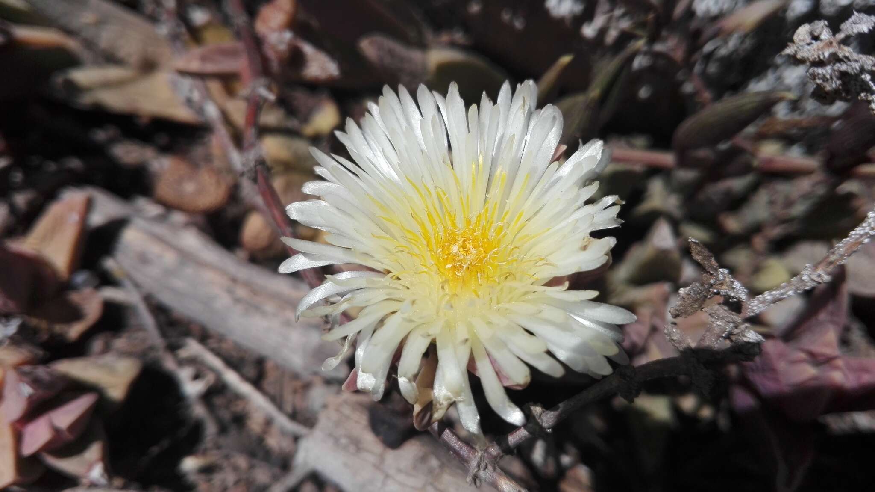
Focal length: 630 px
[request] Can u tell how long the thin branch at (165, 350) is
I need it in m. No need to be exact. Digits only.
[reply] 0.03
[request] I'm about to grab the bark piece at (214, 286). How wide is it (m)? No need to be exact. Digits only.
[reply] 0.01
